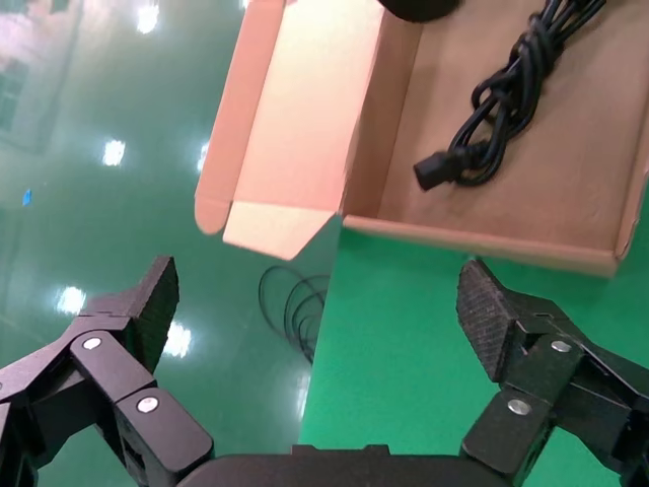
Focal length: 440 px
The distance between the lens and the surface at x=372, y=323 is 14.3 in.
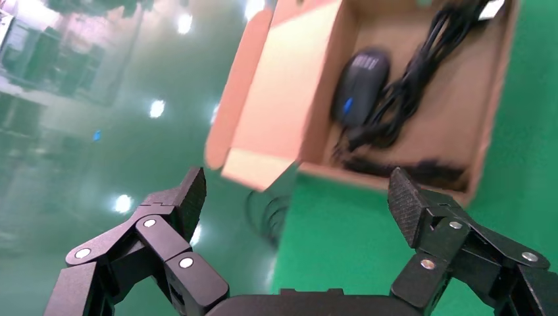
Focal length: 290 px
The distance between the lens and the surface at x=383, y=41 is 14.3 in.
